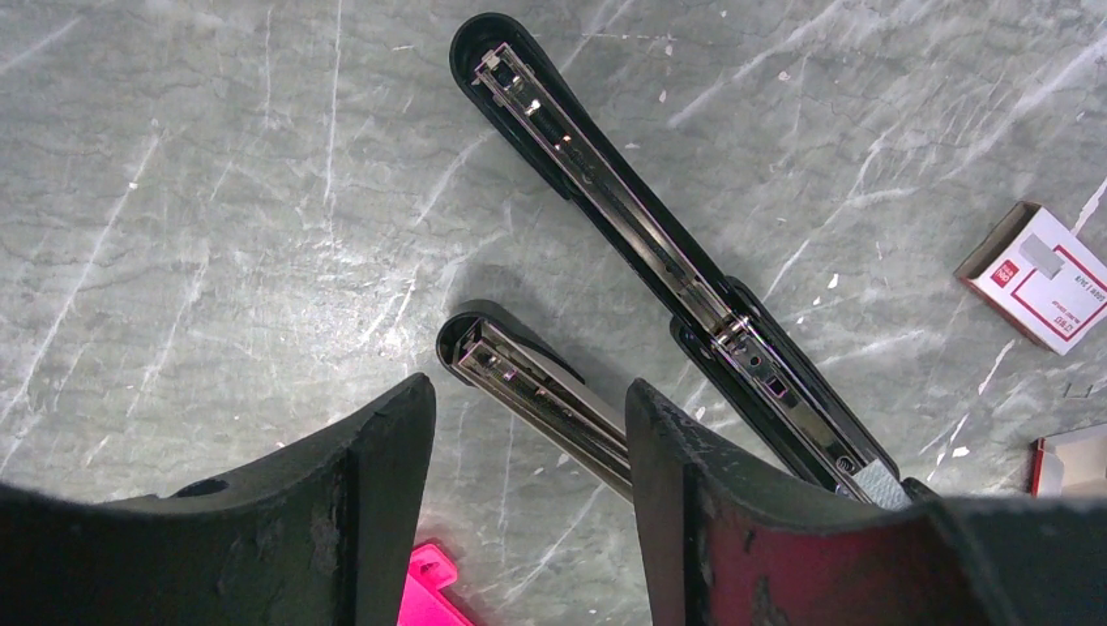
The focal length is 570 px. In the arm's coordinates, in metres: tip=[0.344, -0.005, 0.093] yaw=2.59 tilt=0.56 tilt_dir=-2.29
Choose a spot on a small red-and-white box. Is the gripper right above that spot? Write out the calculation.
Small red-and-white box: pixel (1031, 270)
Where the gripper would land: (516, 288)
Offset right in the picture ≈ 0.219 m
Offset up in the picture ≈ 0.008 m
Picture right, in the arm's axes = (cos(yaw), sin(yaw)) = (cos(2.59), sin(2.59)) = (-0.852, 0.524)
Picture up, in the arm's axes = (-sin(yaw), cos(yaw)) = (-0.524, -0.852)
Move = offset right × picture right + offset up × picture up = 0.219 × (-0.852, 0.524) + 0.008 × (-0.524, -0.852) = (-0.191, 0.108) m
Goal = tip + move = (0.344, -0.005) + (-0.191, 0.108) = (0.153, 0.103) m
Distance to move = √((-0.191)² + 0.108²) = 0.219 m
Lined up (within 0.02 m)? 0.219 ≥ 0.02, so no
